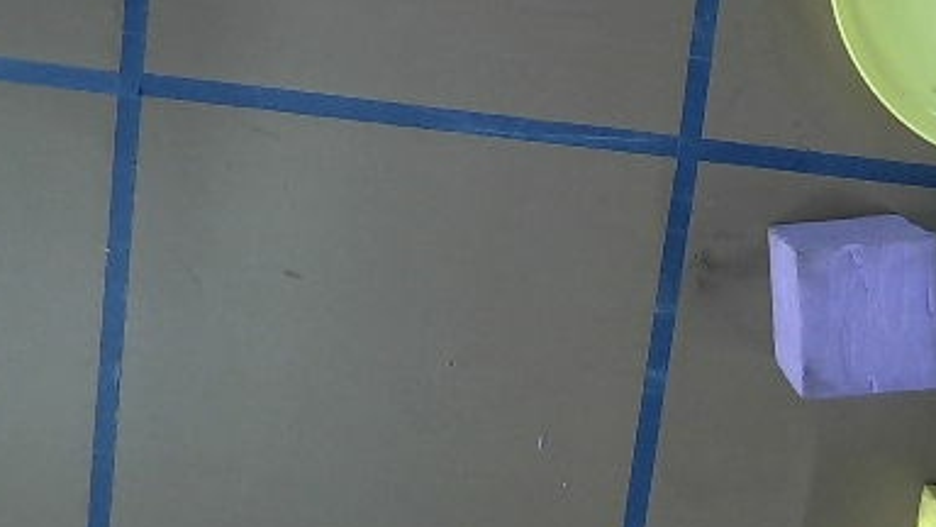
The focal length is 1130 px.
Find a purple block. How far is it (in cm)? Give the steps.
Location: (854, 281)
Edges: (852, 220), (864, 392)
Span in pixels = √((864 - 852)² + (392 - 220)²) = 172 px
True span ≈ 7.3 cm
Depth = focal length × true span / span in pixels = 1130 × 7.3 / 172 = 48.0 cm
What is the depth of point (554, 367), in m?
0.507
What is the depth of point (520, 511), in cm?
51.7
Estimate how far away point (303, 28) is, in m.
0.484
